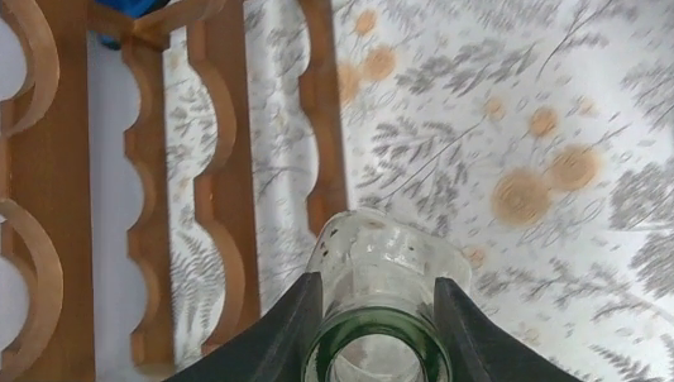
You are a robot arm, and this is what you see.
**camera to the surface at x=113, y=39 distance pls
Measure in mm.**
585 millimeters

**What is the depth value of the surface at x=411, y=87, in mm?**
426 millimeters

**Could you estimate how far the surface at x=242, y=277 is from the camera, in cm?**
32.9 centimeters

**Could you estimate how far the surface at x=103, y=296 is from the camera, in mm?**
547 millimeters

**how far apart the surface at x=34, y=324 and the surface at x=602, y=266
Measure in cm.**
31.5 centimeters

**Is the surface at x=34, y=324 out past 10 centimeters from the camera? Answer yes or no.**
yes

